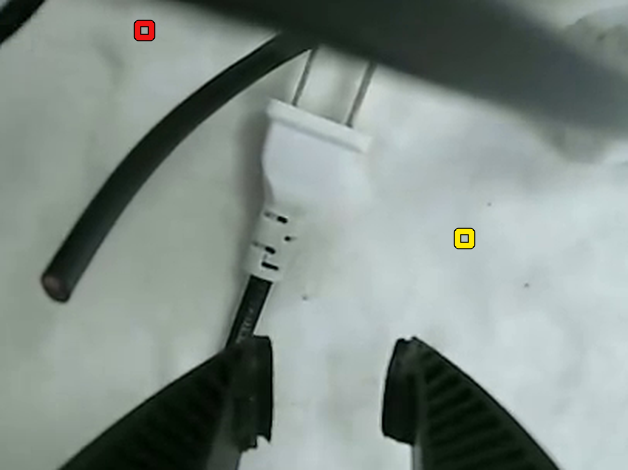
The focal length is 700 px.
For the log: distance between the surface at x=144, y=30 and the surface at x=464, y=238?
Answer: 86 mm
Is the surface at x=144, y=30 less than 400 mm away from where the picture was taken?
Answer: Yep
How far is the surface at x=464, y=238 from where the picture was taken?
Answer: 158 mm
